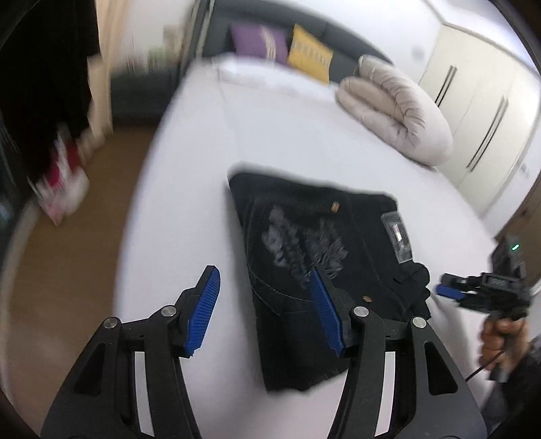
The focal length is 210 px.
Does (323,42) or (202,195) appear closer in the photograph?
(202,195)

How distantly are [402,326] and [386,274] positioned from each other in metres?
0.185

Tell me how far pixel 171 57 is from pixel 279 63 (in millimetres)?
818

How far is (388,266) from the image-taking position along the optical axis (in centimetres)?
23.2

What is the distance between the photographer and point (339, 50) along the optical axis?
3.965 feet

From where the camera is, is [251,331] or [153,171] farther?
[153,171]

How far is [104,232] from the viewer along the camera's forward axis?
0.742 m

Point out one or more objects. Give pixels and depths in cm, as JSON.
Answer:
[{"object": "white bed", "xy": [203, 151], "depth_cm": 31.5}]

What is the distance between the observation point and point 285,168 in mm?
347

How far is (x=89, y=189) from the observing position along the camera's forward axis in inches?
33.14

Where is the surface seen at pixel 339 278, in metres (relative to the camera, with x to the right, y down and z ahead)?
(0.076, 0.062, 0.201)

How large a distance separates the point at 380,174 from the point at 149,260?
543 mm

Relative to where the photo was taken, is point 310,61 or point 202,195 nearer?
point 202,195

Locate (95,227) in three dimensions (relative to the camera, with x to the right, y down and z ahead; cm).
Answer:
(-78.3, 4.3, 73.6)

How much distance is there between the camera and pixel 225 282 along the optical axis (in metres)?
0.179

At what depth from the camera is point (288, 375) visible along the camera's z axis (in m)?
0.122

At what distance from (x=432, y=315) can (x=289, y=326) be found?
0.763 feet

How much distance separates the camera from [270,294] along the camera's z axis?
0.164 meters
